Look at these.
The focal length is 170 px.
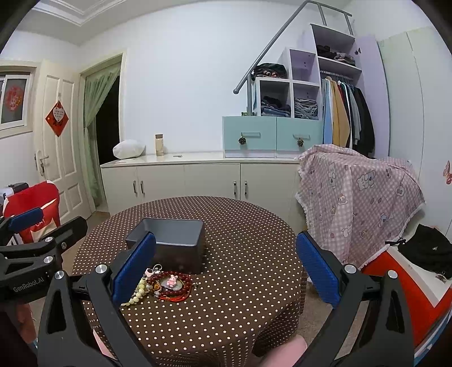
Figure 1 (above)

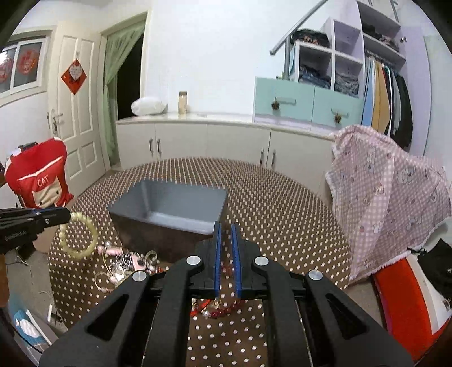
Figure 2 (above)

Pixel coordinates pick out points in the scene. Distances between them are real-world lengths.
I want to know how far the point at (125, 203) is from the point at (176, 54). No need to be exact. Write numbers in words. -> one hundred fifty-nine centimetres
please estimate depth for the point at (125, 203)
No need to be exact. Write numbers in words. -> twenty-two centimetres
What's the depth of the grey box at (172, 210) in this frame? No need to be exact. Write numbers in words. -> twenty-eight centimetres
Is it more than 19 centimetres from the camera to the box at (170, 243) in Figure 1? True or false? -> true
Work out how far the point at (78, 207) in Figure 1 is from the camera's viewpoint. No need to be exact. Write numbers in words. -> one hundred sixty-one centimetres
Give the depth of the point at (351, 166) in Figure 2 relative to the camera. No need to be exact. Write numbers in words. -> seventy-eight centimetres
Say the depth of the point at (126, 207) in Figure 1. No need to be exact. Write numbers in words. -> one hundred twenty-seven centimetres
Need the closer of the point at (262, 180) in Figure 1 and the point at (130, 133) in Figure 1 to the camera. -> the point at (262, 180) in Figure 1
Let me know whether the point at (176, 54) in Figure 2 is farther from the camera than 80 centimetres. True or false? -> true
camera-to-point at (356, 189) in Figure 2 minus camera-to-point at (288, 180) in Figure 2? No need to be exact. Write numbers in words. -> twenty-six centimetres
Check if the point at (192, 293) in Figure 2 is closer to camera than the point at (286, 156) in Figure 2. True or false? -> true
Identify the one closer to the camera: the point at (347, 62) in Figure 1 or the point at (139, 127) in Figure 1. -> the point at (347, 62) in Figure 1
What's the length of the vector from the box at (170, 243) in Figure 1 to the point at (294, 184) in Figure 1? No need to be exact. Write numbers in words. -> one hundred three centimetres
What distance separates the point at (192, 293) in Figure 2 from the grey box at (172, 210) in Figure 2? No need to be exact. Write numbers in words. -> twenty-three centimetres
